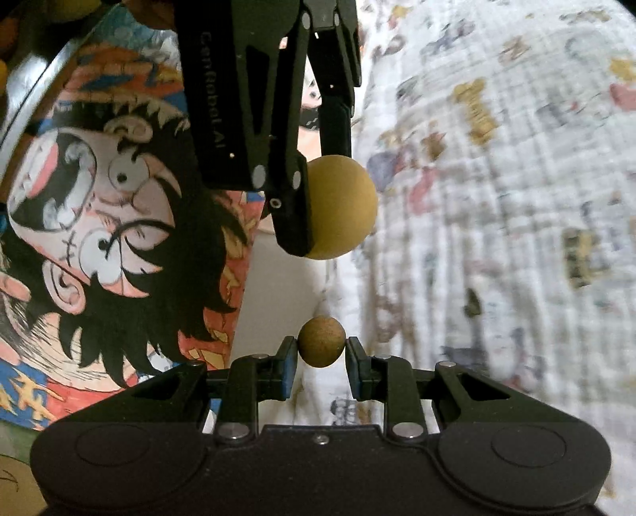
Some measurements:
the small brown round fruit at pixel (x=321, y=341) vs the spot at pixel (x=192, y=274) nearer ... The small brown round fruit at pixel (x=321, y=341)
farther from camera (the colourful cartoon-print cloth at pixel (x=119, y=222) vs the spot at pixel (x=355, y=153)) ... The spot at pixel (x=355, y=153)
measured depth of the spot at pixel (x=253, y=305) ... 212mm
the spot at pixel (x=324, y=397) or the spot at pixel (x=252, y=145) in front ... The spot at pixel (x=252, y=145)
